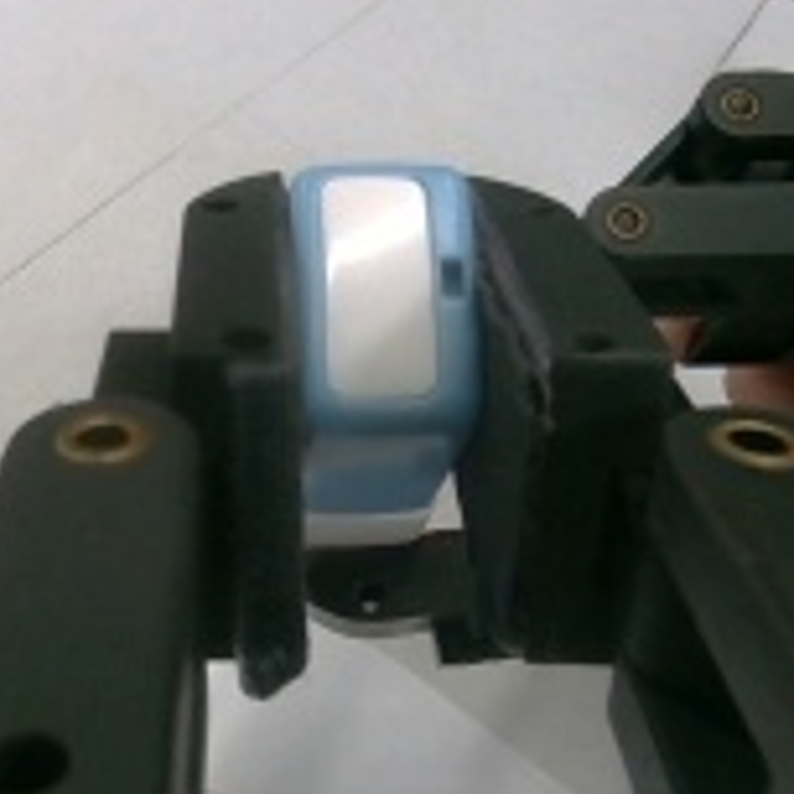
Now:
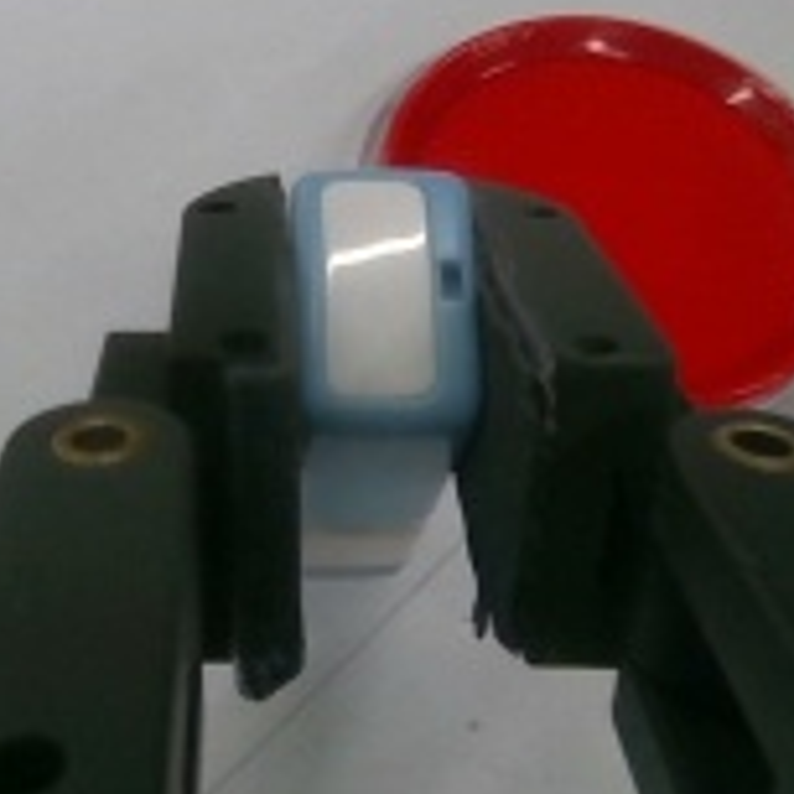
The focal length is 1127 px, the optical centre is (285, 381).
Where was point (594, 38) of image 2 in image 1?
out of view
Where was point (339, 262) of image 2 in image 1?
moved
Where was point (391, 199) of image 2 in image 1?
moved
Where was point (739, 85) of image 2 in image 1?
out of view
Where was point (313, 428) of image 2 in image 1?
on the gripper
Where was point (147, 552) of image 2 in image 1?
on the gripper
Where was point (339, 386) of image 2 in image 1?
moved
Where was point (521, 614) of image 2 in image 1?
on the gripper
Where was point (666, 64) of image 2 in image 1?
out of view
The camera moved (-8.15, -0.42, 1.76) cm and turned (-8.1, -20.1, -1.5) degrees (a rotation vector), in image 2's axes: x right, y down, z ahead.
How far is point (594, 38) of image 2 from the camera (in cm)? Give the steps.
Match in image 1: out of view, so can't triangulate
Estimated depth ≈ 18.8 cm
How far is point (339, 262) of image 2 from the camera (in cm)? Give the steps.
Match in image 1: it moved, so can't triangulate
Estimated depth ≈ 10.5 cm
